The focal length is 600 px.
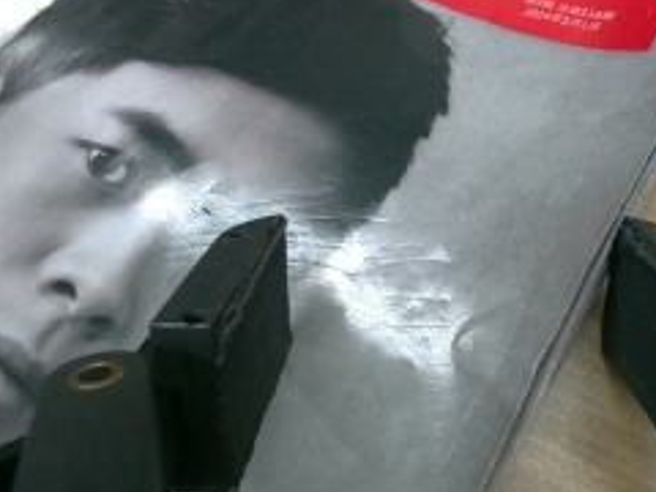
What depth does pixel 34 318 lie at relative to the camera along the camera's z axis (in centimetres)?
10.1

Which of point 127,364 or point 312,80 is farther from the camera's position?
point 312,80

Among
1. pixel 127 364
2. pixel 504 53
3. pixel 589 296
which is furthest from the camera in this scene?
pixel 504 53

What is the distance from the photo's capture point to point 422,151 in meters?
0.10

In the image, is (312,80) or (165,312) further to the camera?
(312,80)

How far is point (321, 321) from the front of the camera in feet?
0.30

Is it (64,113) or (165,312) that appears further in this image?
(64,113)

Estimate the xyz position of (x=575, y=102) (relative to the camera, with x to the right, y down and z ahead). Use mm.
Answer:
(46, -26, 104)

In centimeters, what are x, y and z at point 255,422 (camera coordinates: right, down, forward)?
(-0.9, 2.2, 7.7)

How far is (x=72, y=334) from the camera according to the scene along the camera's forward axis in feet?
0.32

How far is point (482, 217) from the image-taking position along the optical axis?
3.77 inches

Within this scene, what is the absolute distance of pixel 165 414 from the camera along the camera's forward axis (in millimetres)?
67

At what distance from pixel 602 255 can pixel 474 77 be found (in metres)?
0.04

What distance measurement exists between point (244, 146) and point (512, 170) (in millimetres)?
49

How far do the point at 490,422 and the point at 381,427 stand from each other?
0.051 ft

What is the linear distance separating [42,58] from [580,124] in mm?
115

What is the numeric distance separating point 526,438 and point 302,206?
5.3 centimetres

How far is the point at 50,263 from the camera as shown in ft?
0.34

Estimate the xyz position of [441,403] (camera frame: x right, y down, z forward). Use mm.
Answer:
(16, 22, 84)

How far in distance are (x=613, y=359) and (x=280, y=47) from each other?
0.294 ft

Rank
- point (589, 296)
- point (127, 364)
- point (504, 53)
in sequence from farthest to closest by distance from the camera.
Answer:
point (504, 53) → point (589, 296) → point (127, 364)

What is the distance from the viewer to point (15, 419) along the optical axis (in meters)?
0.10

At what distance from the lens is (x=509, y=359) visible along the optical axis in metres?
0.09
